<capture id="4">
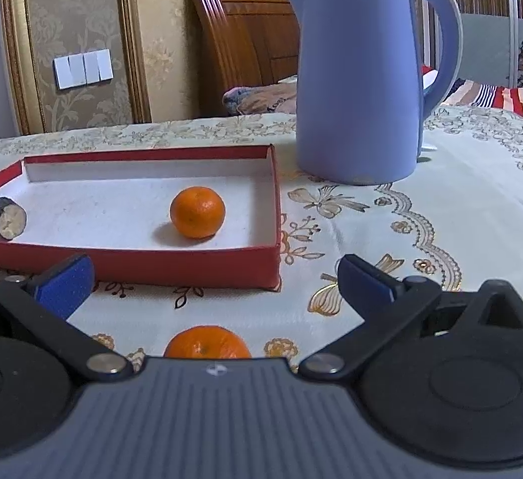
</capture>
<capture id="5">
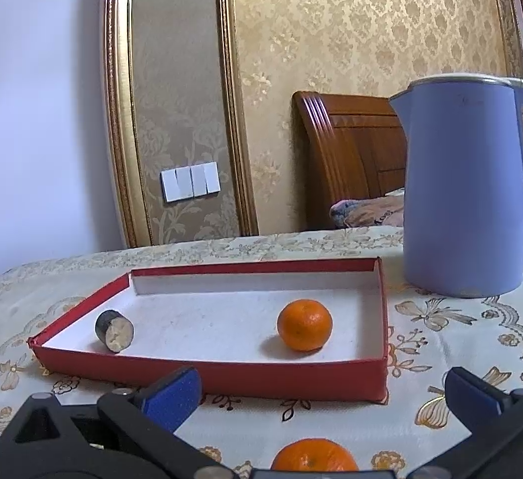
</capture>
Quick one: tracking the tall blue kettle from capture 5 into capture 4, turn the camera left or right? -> left
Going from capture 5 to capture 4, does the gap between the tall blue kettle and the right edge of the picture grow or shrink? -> grow
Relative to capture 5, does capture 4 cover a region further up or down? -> down
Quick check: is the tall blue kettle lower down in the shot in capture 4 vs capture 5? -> no
